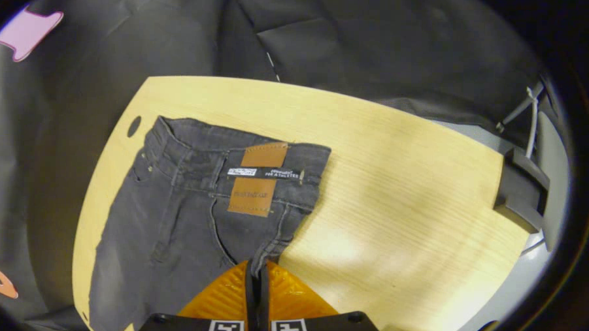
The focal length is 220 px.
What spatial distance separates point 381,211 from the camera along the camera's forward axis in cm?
14.3

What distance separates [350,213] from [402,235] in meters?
0.046

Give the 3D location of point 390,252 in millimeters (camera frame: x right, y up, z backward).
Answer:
(73, -69, -130)

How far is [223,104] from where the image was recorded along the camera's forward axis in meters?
0.246

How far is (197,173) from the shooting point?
0.211 meters

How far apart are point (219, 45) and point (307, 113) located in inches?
20.92

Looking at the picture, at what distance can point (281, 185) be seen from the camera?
168mm

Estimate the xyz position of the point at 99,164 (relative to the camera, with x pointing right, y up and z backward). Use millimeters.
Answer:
(-540, 15, -397)

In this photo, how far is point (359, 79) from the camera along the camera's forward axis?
772mm

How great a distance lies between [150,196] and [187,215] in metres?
0.090

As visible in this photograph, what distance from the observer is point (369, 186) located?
15.3cm

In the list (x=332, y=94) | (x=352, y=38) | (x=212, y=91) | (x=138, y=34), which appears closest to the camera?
(x=332, y=94)

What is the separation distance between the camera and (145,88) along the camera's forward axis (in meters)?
0.415

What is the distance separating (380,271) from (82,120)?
26.12 inches

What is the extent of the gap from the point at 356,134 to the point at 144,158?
0.301 metres

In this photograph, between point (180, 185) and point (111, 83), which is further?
point (111, 83)

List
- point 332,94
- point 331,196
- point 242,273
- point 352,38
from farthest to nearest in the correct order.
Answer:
point 352,38, point 332,94, point 331,196, point 242,273

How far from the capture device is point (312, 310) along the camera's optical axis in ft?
0.248

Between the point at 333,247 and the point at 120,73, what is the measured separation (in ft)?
2.087

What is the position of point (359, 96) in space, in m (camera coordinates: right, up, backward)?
(0.300, 0.346, -0.859)

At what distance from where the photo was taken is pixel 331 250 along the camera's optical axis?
14.6 cm

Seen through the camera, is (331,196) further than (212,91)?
No

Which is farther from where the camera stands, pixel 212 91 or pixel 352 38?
pixel 352 38
